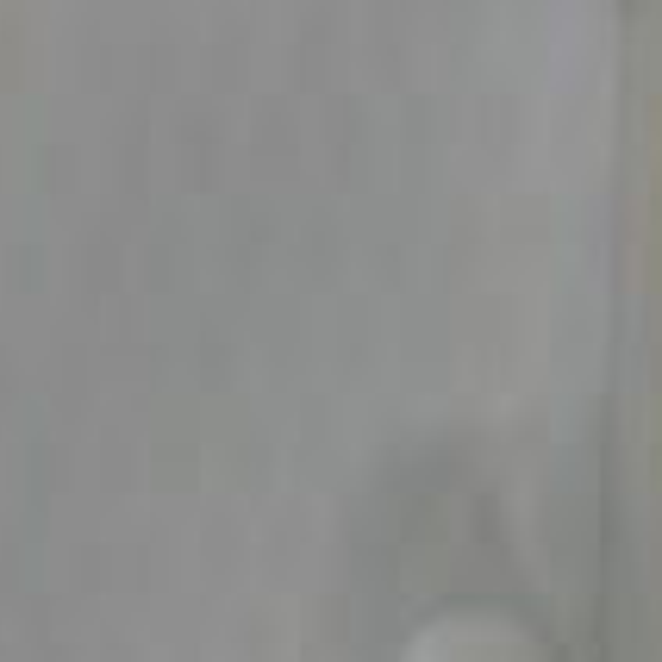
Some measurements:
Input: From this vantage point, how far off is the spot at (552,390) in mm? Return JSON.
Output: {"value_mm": 143}
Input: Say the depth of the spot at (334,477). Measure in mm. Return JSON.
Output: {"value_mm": 142}
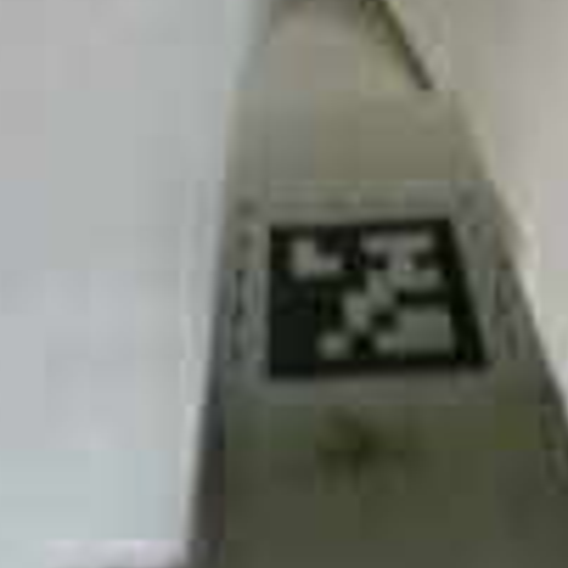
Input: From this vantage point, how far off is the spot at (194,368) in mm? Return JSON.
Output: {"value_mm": 158}
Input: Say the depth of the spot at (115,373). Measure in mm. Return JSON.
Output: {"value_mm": 157}
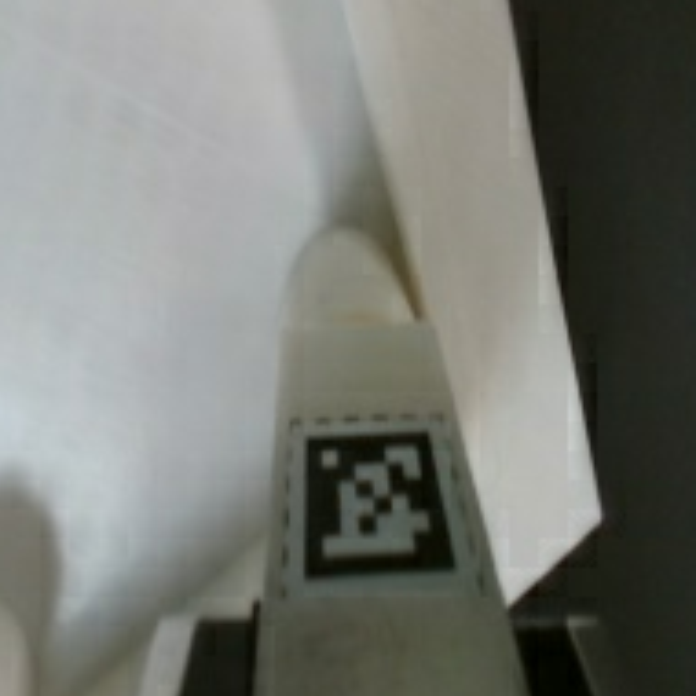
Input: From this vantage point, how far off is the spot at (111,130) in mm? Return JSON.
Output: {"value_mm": 132}
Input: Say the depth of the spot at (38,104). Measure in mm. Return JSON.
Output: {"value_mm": 129}
